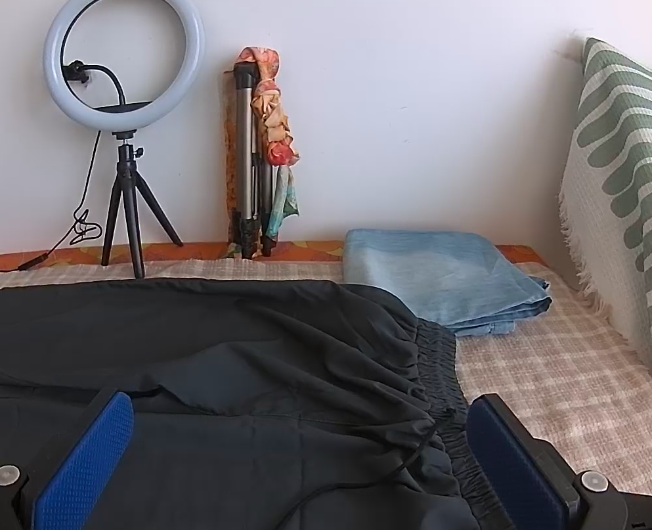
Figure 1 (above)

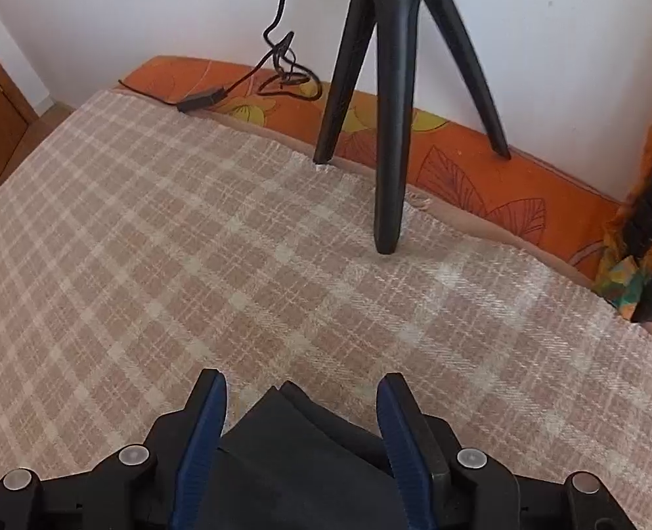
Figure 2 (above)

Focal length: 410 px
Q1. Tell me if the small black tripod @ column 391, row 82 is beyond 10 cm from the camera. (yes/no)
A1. Yes

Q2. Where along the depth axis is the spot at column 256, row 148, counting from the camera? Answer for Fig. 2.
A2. 31.3 cm

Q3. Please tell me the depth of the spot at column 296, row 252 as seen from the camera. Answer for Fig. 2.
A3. 25.7 cm

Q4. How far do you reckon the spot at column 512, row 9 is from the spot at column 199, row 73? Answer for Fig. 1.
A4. 51.7 cm

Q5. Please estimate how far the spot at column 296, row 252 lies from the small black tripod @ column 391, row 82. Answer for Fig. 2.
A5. 12.1 cm

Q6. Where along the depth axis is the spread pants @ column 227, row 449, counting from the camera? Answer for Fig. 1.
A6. 30.9 cm

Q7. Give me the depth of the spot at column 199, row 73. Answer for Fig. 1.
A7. 55.0 cm

